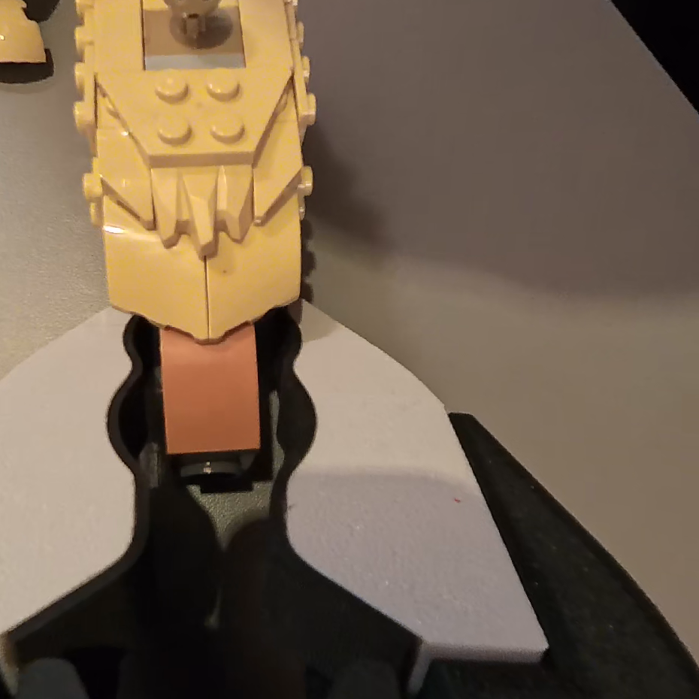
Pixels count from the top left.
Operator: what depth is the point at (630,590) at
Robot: 76 mm
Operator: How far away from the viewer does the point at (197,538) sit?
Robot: 132 mm
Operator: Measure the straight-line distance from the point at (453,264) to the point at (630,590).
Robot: 100 mm
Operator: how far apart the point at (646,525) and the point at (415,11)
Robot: 146 mm
